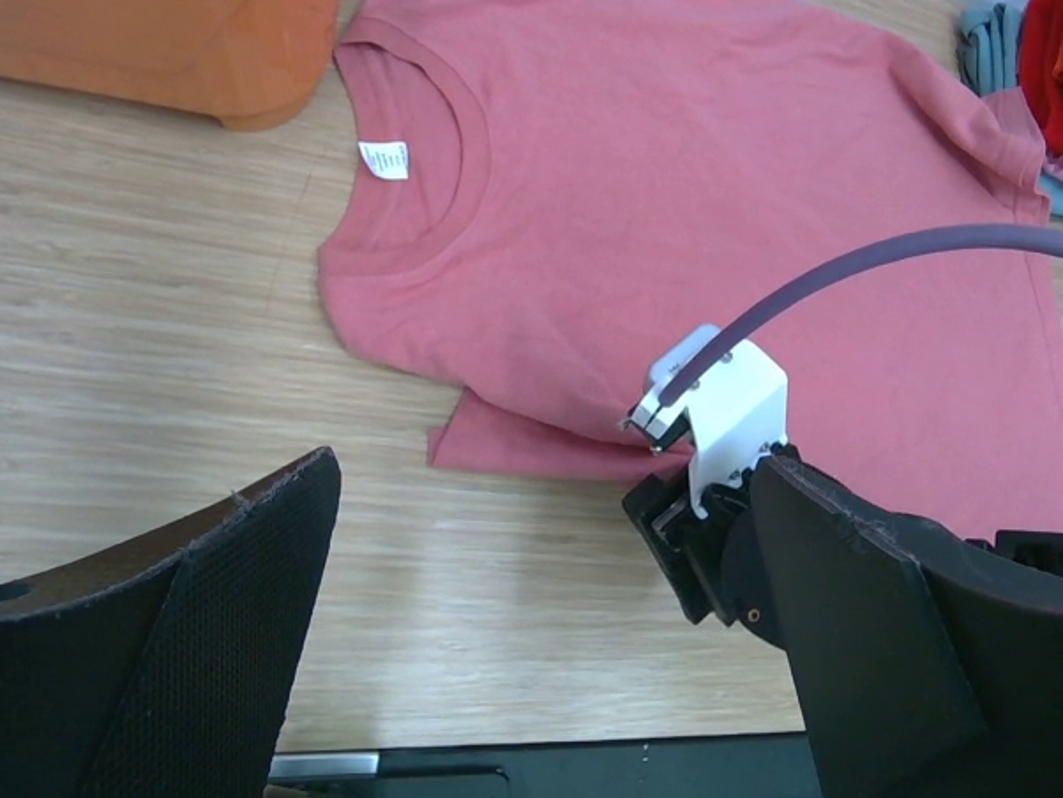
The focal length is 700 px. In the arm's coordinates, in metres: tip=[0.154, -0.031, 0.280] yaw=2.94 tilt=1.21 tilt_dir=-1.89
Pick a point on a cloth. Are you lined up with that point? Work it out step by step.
Cloth: pixel (645, 136)
Where the gripper would land if it went straight down: (405, 549)
Offset right in the picture ≈ 0.160 m
Offset up in the picture ≈ 0.313 m
Picture right, in the arm's axes = (cos(yaw), sin(yaw)) = (cos(2.94), sin(2.94)) = (-0.980, 0.200)
Picture up, in the arm's axes = (-sin(yaw), cos(yaw)) = (-0.200, -0.980)
Move = offset right · picture right + offset up · picture up = 0.160 · (-0.980, 0.200) + 0.313 · (-0.200, -0.980) = (-0.219, -0.275) m
New position = tip + move = (0.154, -0.031) + (-0.219, -0.275) = (-0.065, -0.306) m
Distance to move = √((-0.219)² + (-0.275)²) = 0.352 m
Lined up (within 0.02 m)? 0.352 ≥ 0.02, so no
